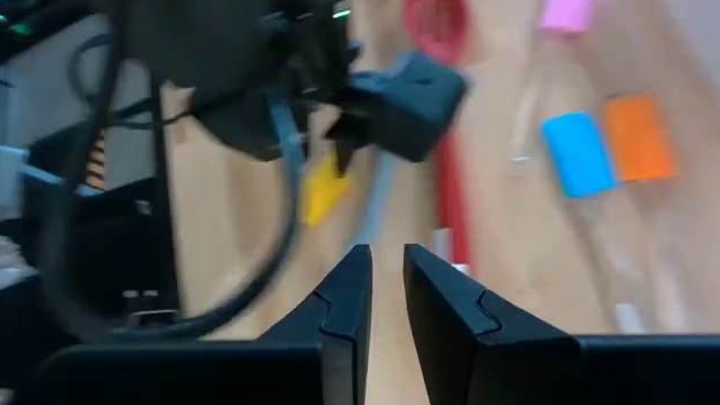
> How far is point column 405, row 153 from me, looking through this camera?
That's 21.4 centimetres.
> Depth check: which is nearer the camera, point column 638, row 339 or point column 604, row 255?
Point column 638, row 339 is closer to the camera.
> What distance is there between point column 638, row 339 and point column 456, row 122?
~27.0 centimetres
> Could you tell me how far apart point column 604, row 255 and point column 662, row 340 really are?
The distance is about 24.2 centimetres.
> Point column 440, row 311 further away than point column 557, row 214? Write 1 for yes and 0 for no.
0
